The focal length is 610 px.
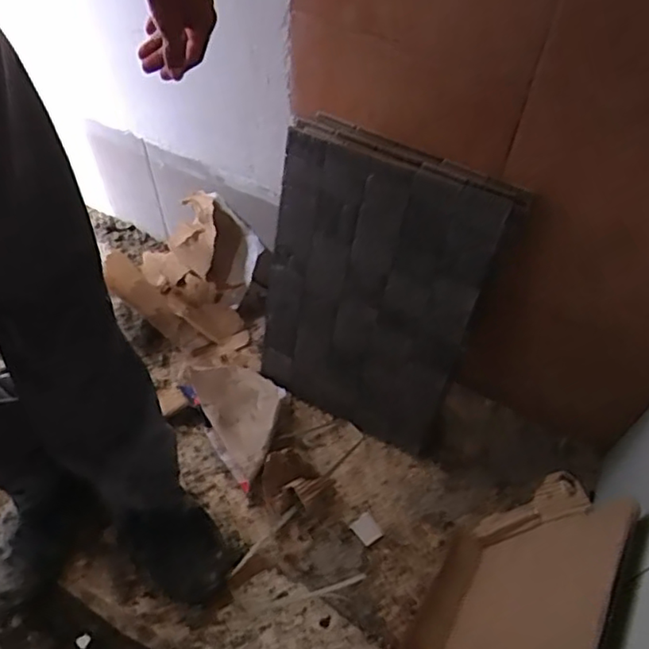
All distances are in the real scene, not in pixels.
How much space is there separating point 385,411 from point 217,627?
0.383m

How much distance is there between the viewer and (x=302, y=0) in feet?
2.264

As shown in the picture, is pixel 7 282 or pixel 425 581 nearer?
pixel 7 282

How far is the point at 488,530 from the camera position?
35.26 inches

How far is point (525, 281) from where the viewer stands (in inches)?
36.27

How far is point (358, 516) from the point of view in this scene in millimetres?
911

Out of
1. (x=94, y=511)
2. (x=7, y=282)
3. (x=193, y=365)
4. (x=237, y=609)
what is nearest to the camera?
(x=7, y=282)

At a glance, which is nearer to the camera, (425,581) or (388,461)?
(425,581)

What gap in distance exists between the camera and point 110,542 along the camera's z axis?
89.2cm

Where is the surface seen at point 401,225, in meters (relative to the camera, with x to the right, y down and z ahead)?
(0.099, -0.126, 0.785)

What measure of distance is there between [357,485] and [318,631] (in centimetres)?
22.7

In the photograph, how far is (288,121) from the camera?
0.826m

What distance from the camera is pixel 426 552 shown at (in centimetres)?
90.3

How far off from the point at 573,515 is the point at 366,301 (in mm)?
376

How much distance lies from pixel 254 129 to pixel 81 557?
66.0cm

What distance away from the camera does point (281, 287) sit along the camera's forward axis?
3.072 feet

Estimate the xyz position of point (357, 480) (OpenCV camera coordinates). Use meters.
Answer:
(0.053, 0.249, 0.986)

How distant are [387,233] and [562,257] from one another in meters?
0.246

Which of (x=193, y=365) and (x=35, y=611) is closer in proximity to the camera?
(x=35, y=611)

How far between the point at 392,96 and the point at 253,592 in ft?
2.229

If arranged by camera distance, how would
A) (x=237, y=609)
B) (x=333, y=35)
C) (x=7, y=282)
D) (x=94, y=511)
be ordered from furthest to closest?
(x=94, y=511) → (x=237, y=609) → (x=333, y=35) → (x=7, y=282)

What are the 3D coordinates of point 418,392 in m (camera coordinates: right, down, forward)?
(0.137, 0.099, 0.901)

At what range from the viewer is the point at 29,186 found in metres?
0.572
